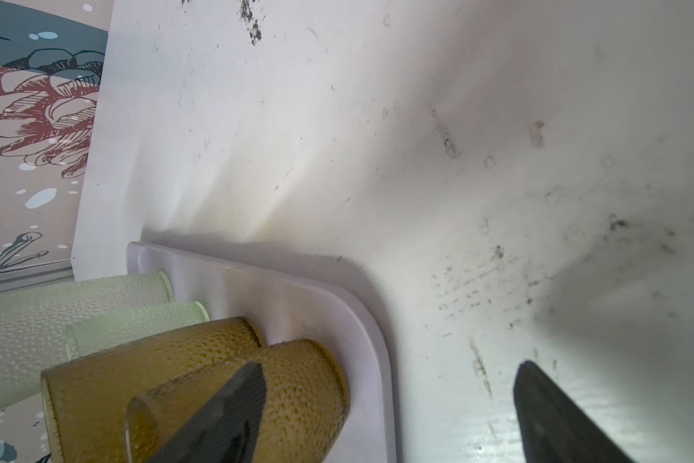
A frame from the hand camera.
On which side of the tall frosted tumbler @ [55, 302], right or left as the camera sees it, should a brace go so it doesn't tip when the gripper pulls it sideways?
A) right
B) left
A
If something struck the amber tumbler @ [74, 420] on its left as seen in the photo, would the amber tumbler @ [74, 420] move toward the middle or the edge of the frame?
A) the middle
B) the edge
A
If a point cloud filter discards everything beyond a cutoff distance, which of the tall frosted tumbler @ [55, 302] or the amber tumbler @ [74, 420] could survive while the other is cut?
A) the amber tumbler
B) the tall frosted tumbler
A
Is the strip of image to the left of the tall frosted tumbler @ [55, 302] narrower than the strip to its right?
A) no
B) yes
B
